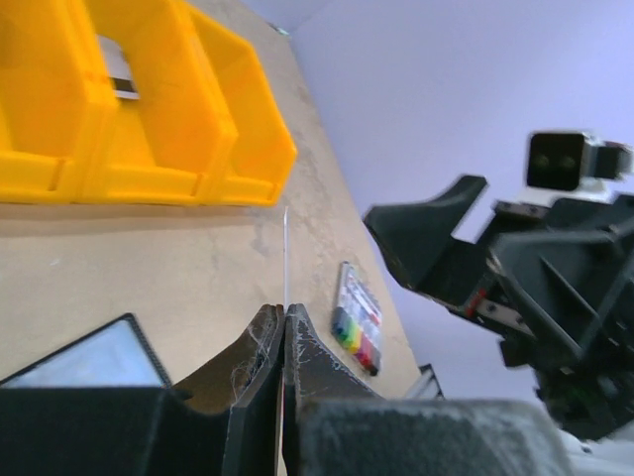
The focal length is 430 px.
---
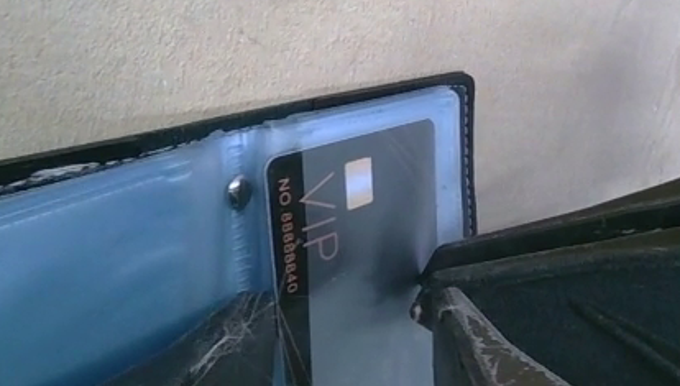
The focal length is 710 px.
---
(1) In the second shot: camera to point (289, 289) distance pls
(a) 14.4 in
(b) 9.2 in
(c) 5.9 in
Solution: c
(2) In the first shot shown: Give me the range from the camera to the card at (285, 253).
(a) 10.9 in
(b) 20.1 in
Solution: b
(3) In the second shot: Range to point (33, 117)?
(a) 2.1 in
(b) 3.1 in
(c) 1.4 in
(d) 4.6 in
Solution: d
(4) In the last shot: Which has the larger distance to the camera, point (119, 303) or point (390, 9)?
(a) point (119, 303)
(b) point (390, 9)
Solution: b
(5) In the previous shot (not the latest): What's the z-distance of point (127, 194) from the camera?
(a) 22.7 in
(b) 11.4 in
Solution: b
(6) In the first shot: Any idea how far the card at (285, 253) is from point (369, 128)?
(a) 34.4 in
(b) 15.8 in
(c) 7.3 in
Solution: b
